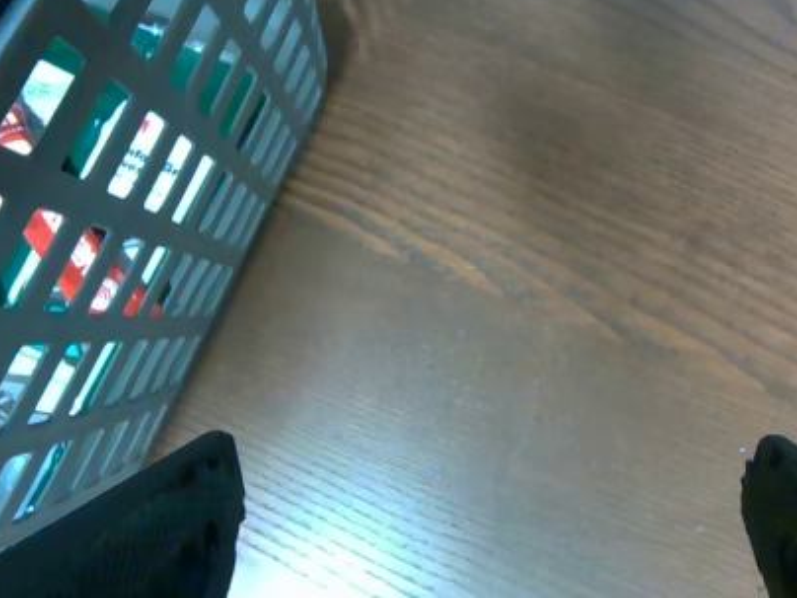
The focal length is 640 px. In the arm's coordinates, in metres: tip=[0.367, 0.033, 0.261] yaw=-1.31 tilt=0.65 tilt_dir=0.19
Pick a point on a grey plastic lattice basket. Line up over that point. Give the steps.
Grey plastic lattice basket: at (14, 322)
Where the gripper would land: (460, 396)
Error right in the image: about -0.116 m
Error up in the image: about 0.026 m
Image right, in the arm's axes = (cos(yaw), sin(yaw)) = (cos(-1.31), sin(-1.31)) = (0.258, -0.966)
Image up, in the arm's axes = (-sin(yaw), cos(yaw)) = (0.966, 0.258)
Move = error right * image right + error up * image up = -0.116 * (0.258, -0.966) + 0.026 * (0.966, 0.258) = (-0.005, 0.119) m
Goal = tip + move = (0.367, 0.033) + (-0.005, 0.119) = (0.362, 0.152) m
Distance to move = sqrt((-0.005)^2 + 0.119^2) = 0.119 m
Lined up to begin with (within 0.02 m)? 0.119 >= 0.02, so no
